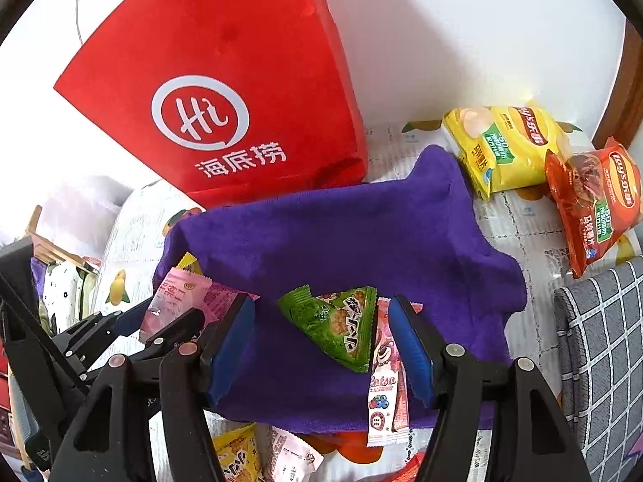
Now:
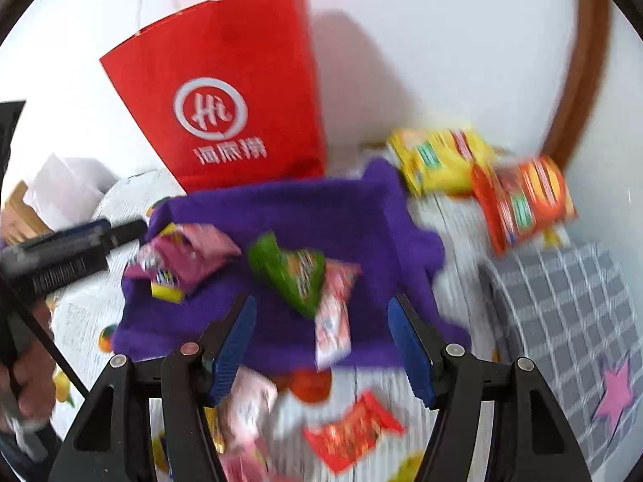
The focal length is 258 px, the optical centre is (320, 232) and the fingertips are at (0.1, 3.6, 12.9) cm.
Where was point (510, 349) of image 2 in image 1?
[574, 391]
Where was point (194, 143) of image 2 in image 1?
[192, 157]
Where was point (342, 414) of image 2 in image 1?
[393, 471]
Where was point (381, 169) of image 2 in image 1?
[437, 162]
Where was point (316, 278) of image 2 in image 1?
[367, 326]
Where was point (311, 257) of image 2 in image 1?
[360, 302]
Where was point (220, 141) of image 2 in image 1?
[223, 150]
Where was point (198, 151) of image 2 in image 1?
[200, 165]
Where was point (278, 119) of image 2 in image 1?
[292, 115]
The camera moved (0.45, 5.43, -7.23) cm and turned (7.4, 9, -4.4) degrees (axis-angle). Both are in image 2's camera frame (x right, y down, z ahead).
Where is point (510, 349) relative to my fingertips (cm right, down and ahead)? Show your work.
Match in image 1: (574, 391)
Lens distortion: too large to triangulate
Depth by eye ≈ 18.0 cm
Right of the camera ≈ 18.3 cm
Down from the camera ≈ 11.3 cm
From the fingertips = (right, down, depth) − fingertips = (18.3, 11.3, 18.0) − (0.1, 3.6, 12.9) = (18.2, 7.7, 5.1) cm
Between the fingers? no
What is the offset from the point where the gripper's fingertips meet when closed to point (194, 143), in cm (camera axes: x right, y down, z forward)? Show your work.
Match in image 1: (192, 157)
Lens distortion: too large to triangulate
Depth by eye ≈ 27.8 cm
Right of the camera ≈ -15.6 cm
Down from the camera ≈ -11.0 cm
From the fingertips = (right, down, depth) − fingertips = (-15.6, -11.0, 27.8) − (0.1, 3.6, 12.9) = (-15.7, -14.6, 14.9) cm
Between the fingers? no
